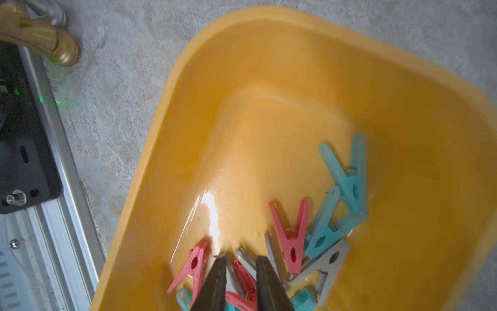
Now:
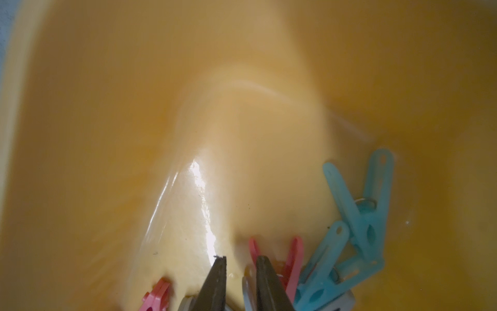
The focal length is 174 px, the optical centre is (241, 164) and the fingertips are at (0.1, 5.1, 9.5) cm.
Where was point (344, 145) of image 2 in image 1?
[333, 130]
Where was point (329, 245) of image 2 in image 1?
[327, 203]
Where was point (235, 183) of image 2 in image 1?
[258, 161]
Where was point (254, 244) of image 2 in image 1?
[272, 206]
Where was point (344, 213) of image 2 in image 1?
[336, 178]
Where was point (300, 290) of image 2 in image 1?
[307, 239]
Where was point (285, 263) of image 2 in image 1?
[296, 221]
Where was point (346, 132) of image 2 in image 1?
[334, 121]
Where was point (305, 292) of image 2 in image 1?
[311, 239]
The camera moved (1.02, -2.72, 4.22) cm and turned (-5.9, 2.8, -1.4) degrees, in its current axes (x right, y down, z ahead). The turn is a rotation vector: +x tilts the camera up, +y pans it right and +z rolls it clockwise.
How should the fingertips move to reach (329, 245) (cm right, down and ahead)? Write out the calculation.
Match in image 1: (327, 203)
Lens distortion: small
With the camera's turn undone = (327, 203) rotated by (5.9, -2.8, 1.4) degrees = (315, 186)
Parallax in y = 186 - 245 = -59 px
Pixels from centre = 186 - 164 = 22 px
Depth = (focal length * move down - pixels from centre * move ahead) / parallax = (174 * (-2.72) - 22 * 4.22) / (-59) = (-473.28 - 92.84) / (-59) = -566.12 / (-59) = 9.6 cm
Right of the camera: about 4.9 cm
Down from the camera: about 4.1 cm
From the fingertips = (right, down, depth) - fingertips = (4.9, 4.1, 9.6) - (0.1, 5.1, 9.5) = (4.8, -1.0, 0.1) cm
Would closing now pinch that exact spot? maybe
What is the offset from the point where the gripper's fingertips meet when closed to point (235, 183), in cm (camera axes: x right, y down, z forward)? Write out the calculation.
Match in image 1: (258, 161)
Lens distortion: small
With the camera's turn undone = (258, 161) rotated by (5.9, -2.8, 1.4) degrees = (250, 143)
Parallax in y = 143 - 183 = -40 px
Pixels from centre = 143 - 164 = -21 px
Depth = (focal length * move down - pixels from centre * move ahead) / parallax = (174 * (-2.72) - (-21) * 4.22) / (-40) = (-473.28 - (-88.62)) / (-40) = -384.66 / (-40) = 9.6 cm
Right of the camera: about -0.3 cm
Down from the camera: about 0.9 cm
From the fingertips = (right, down, depth) - fingertips = (-0.3, 0.9, 9.6) - (0.1, 5.1, 9.5) = (-0.4, -4.2, 0.1) cm
Would closing now pinch that exact spot? no
